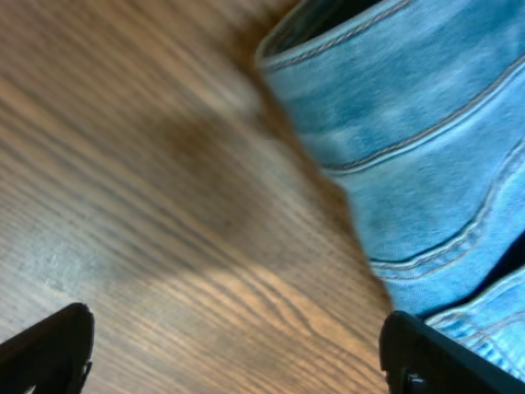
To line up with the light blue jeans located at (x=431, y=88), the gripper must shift right.
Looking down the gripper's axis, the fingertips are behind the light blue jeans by 2 centimeters.
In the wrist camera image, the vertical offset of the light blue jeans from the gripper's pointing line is 6 centimeters up.
